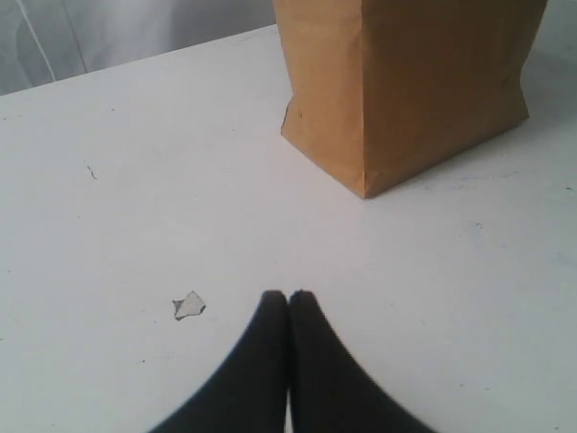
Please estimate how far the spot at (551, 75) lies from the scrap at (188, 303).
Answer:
Looks like 19.9 in.
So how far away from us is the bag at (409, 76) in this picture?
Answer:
13.8 in from the camera.
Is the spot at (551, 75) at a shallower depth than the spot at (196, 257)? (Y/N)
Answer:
N.
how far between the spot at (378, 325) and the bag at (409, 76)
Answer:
Just about 7.2 in.
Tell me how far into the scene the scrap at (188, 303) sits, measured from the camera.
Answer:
12.8 in.
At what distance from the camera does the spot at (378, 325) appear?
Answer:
I'd say 11.8 in.
